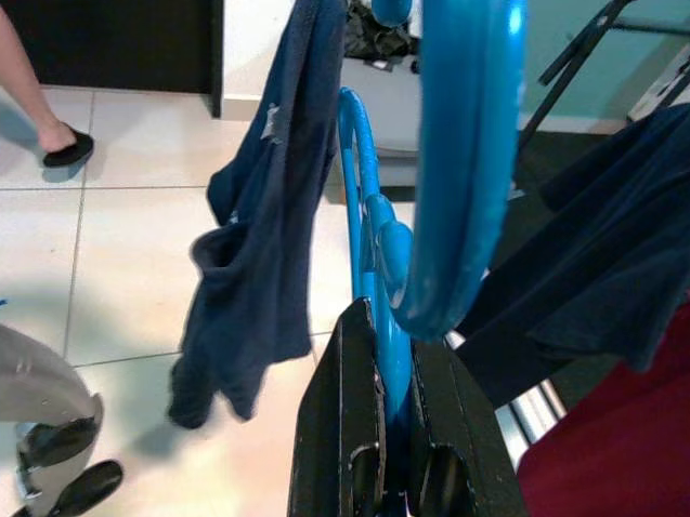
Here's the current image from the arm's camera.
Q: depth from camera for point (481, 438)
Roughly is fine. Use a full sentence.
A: From the lens, point (481, 438) is about 3 inches away.
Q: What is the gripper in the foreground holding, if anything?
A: It is holding a blue clothes hanger.
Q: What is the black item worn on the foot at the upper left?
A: A slipper
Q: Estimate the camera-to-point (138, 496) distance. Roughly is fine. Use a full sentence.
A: The camera sees point (138, 496) at a depth of 31 inches.
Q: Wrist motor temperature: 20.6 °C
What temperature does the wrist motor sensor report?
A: The wrist motor sensor reports 20.6 °C.
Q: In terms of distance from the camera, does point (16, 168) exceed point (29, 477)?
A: Yes
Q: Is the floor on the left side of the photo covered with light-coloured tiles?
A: Yes, the floor there has light-coloured tiles.
